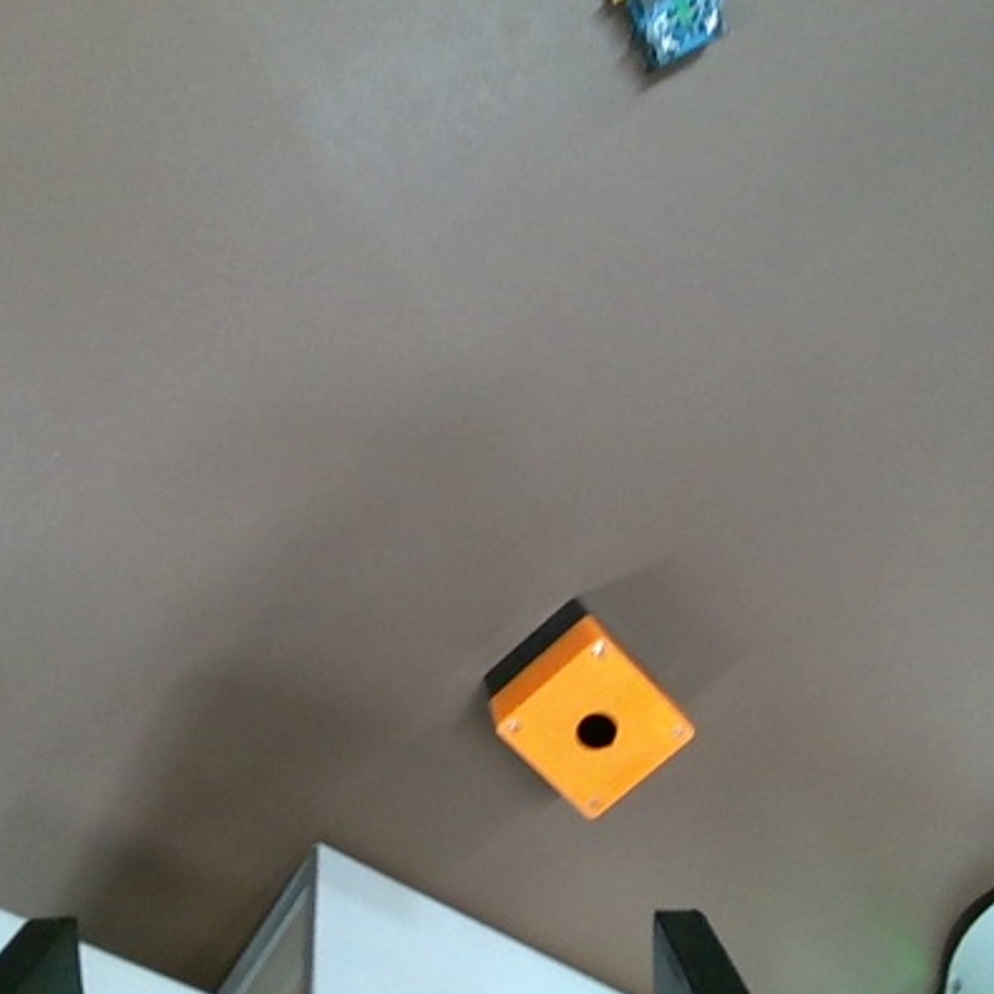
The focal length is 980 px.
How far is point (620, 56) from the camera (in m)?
0.457
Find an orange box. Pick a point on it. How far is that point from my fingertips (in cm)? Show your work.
Where the fingertips would meet: pixel (366, 932), depth ≈ 16.4 cm
Orange box: pixel (580, 710), depth ≈ 49.3 cm
Forward = object depth - fingertip depth = 49.3 - 16.4 = 32.9 cm
Right of the fingertips ≈ 8.6 cm
Down from the fingertips ≈ 0.8 cm
Distance = sqrt(forward^2 + right^2 + down^2) = sqrt(32.9^2 + 8.6^2 + 0.8^2) = 34.0 cm
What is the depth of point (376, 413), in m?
0.503
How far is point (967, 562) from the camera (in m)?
0.550
